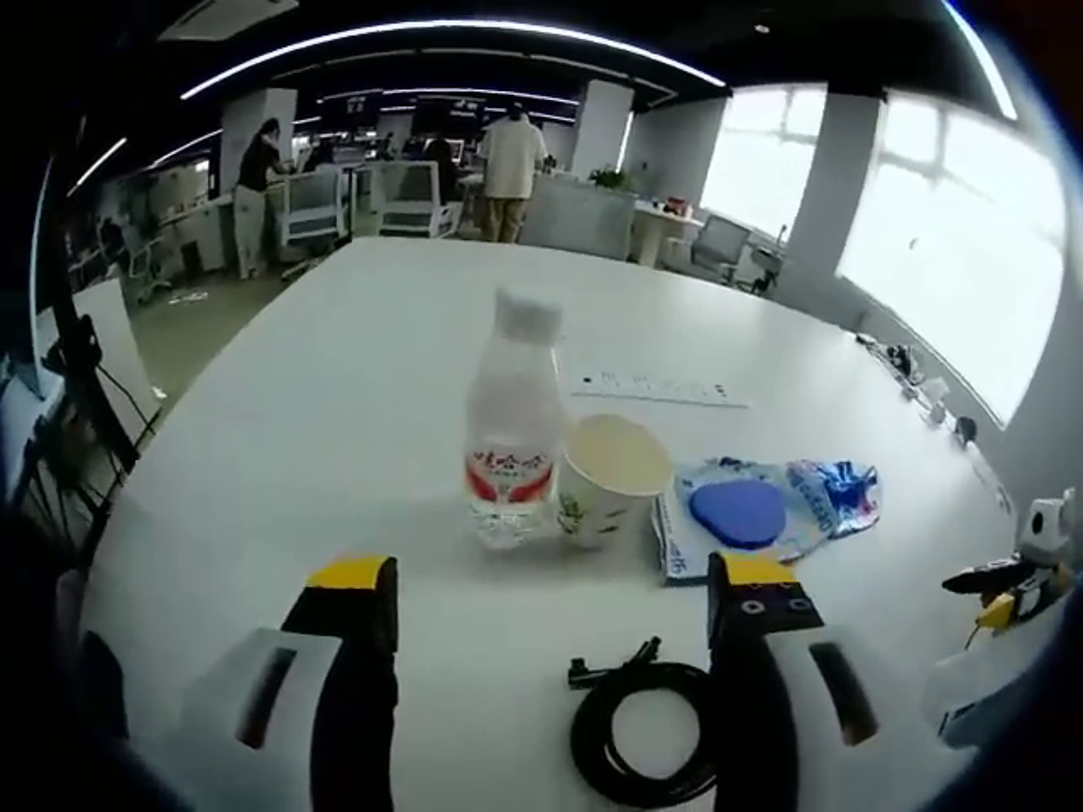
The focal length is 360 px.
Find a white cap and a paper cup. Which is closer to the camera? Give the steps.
White cap: at (528, 320), depth ≈ 14.2 cm
Paper cup: at (615, 466), depth ≈ 21.9 cm
Comparison: 14.2 < 21.9
Closer: white cap
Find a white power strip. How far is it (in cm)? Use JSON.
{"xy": [599, 384], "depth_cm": 41.7}
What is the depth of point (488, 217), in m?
2.341
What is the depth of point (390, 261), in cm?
64.5
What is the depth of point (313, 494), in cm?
23.0
